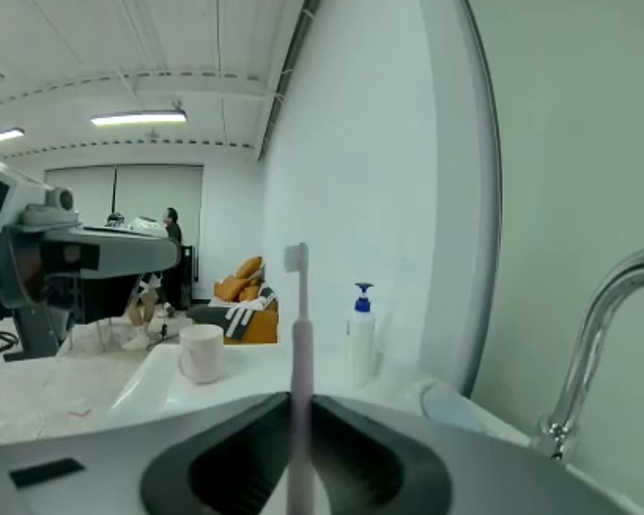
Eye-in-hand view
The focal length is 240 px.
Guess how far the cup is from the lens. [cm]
36.7
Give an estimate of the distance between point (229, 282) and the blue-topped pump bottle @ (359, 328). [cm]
284.6
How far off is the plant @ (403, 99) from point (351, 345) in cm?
plant not visible
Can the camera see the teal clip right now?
no
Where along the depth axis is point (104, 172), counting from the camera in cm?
332.8
